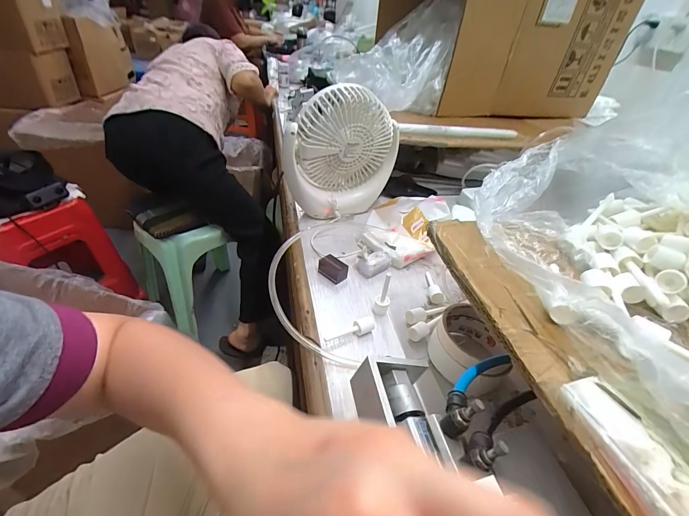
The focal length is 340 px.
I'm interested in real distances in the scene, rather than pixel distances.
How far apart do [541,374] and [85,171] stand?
1.792 meters

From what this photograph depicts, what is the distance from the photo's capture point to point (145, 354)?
0.811 feet

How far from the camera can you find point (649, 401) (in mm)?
210

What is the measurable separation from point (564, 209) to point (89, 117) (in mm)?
2160

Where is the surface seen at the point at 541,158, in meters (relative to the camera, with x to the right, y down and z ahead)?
(0.258, -0.130, 0.444)

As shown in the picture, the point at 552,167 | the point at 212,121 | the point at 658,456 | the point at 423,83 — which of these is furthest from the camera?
the point at 212,121

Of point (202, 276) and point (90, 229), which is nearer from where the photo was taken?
point (90, 229)

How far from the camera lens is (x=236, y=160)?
190.6 centimetres

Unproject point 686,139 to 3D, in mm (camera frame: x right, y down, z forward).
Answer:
(314, -109, 311)

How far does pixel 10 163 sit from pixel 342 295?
115.9cm

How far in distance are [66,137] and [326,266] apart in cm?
156.2

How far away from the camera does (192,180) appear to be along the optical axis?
104.1cm

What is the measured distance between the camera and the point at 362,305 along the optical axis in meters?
0.452

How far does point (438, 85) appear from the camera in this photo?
0.733 meters

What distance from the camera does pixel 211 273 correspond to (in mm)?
1527

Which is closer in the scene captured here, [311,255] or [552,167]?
[552,167]

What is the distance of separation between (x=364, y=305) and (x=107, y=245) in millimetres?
1107

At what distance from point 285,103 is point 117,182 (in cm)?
83.3

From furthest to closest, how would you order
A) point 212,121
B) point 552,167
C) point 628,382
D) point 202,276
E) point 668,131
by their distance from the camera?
point 202,276 → point 212,121 → point 552,167 → point 668,131 → point 628,382

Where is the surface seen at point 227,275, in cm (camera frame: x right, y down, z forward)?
(-52.7, 7.9, 152.7)

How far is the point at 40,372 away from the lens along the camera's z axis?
205mm

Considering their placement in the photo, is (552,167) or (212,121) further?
(212,121)

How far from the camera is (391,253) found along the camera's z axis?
1.682 feet
